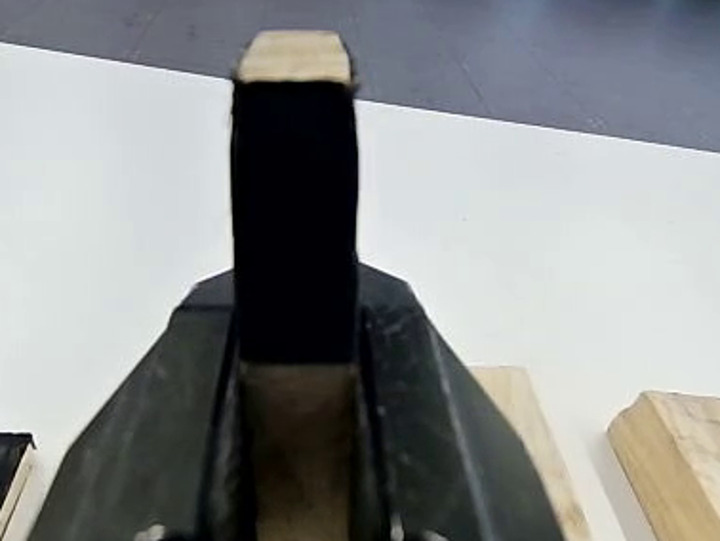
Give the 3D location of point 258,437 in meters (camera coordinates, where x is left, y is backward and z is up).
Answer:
(0.012, -0.069, -0.020)

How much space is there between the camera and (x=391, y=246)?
0.919ft

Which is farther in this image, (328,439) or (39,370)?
(39,370)

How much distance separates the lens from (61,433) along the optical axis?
0.174 meters

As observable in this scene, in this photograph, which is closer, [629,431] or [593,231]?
[629,431]

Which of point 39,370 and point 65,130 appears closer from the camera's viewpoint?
point 39,370

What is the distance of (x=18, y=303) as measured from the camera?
0.680 ft

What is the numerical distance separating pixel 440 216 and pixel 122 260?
0.163 meters

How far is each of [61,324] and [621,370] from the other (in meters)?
0.221

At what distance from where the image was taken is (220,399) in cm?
6.3

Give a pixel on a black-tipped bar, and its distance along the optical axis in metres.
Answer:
(294, 202), 0.059 metres

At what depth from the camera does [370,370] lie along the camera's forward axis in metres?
0.067

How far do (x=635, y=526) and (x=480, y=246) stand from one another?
14.2cm

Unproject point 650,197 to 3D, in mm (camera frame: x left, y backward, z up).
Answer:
(-180, -375, 46)

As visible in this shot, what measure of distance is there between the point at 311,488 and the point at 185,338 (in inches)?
0.97

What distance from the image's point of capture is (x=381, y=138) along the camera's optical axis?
0.363 meters

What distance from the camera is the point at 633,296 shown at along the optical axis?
0.291 metres

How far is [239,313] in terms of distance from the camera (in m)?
0.064
